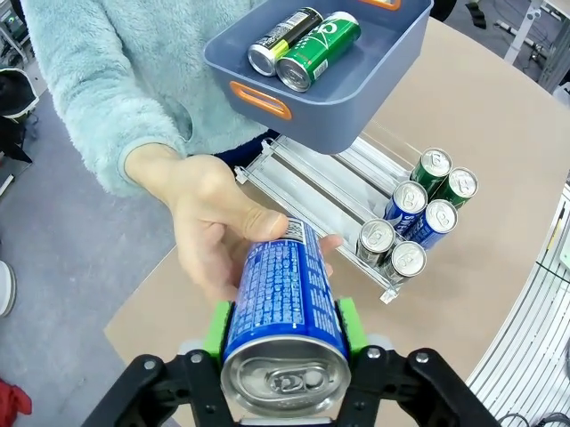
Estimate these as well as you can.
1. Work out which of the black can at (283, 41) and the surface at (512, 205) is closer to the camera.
The black can at (283, 41) is nearer.
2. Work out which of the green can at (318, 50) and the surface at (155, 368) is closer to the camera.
The surface at (155, 368) is nearer.
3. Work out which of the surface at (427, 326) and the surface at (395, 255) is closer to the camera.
The surface at (395, 255) is nearer.
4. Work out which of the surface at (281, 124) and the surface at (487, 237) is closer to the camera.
The surface at (281, 124) is nearer.
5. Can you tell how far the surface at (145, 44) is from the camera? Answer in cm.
The camera is 37.9 centimeters from the surface at (145, 44).
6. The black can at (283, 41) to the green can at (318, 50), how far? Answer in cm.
It's about 4.8 centimeters.
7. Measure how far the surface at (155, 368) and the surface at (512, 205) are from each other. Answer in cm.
Best guess: 70.7 centimeters.
